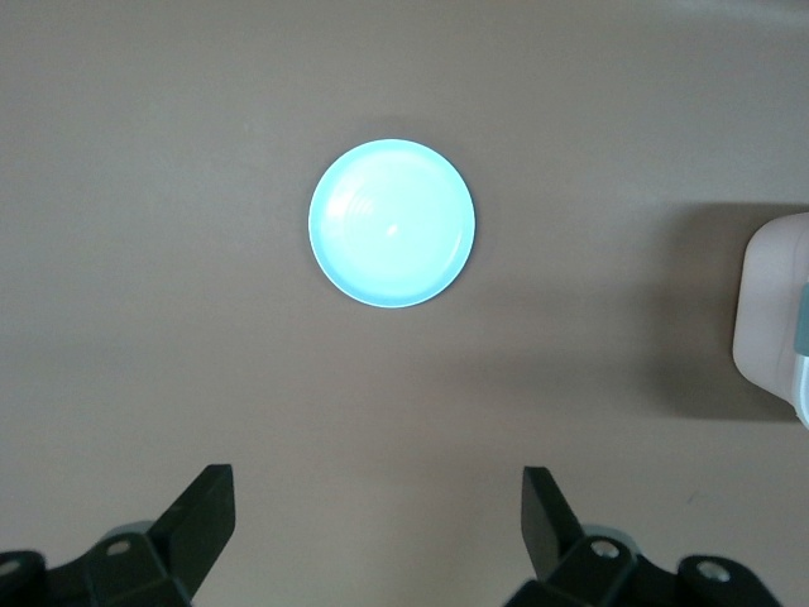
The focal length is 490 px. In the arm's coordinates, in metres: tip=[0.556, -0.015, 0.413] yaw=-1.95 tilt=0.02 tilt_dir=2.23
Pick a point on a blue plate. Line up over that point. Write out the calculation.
Blue plate: at (392, 214)
Spot straight below the gripper: (404, 323)
Gap right in the image ≈ -0.011 m
Gap up in the image ≈ 0.127 m
Image right, in the arm's axes = (cos(yaw), sin(yaw)) = (cos(-1.95), sin(-1.95)) = (-0.370, -0.929)
Image up, in the arm's axes = (-sin(yaw), cos(yaw)) = (0.929, -0.370)
Move = gap right × image right + gap up × image up = -0.011 × (-0.370, -0.929) + 0.127 × (0.929, -0.370) = (0.122, -0.037) m
New position = tip + move = (0.556, -0.015) + (0.122, -0.037) = (0.678, -0.052) m
Length of the move = √(0.122² + (-0.037)²) = 0.127 m
Lined up before moving (within 0.02 m)? 0.127 ≥ 0.02, so no
